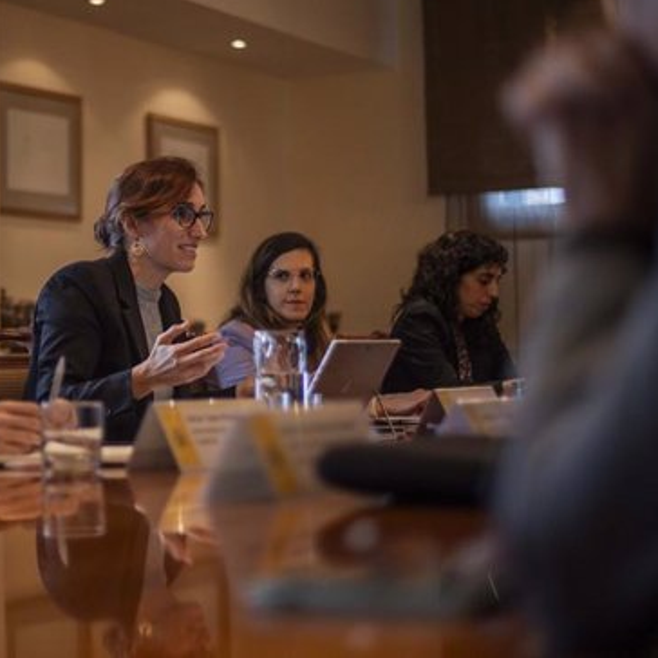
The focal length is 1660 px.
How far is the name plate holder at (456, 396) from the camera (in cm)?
261.9
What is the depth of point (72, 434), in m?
1.970
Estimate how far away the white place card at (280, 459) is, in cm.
145.7
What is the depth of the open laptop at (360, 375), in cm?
380.5
